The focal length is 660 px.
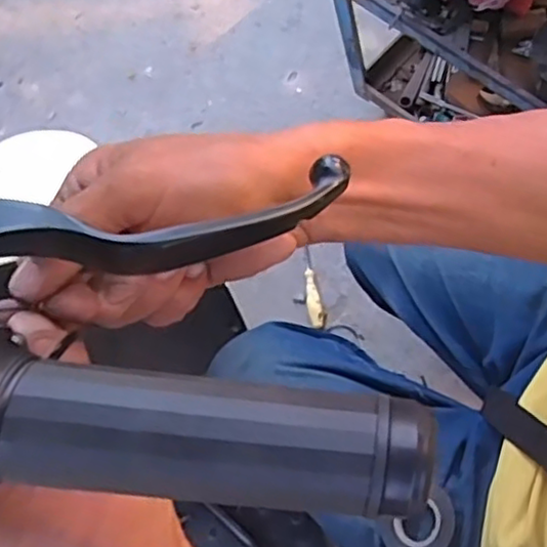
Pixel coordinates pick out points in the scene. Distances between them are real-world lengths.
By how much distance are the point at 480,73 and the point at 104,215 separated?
2.275ft

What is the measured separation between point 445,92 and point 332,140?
0.94m

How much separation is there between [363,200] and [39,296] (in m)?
0.14

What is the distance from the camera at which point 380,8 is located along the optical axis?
90.8 cm

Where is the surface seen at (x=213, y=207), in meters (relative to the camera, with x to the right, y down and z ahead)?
(-0.023, -0.030, 0.290)

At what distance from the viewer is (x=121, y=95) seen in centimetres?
139.1

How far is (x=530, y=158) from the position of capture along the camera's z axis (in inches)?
13.00

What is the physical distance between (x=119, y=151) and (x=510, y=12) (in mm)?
740

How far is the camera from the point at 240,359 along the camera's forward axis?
2.383 ft

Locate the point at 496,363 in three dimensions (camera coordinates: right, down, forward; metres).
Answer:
(0.229, 0.090, 0.662)

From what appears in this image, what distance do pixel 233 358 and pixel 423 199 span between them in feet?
1.44

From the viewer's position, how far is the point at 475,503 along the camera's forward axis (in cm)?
58.8

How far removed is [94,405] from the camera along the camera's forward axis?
208 mm

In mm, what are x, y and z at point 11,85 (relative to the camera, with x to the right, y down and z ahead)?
(-507, -391, 1429)

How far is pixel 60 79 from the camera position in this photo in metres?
1.42

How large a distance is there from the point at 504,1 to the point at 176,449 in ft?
2.72

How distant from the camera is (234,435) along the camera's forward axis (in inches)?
7.96

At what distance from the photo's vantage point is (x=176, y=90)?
135.5cm
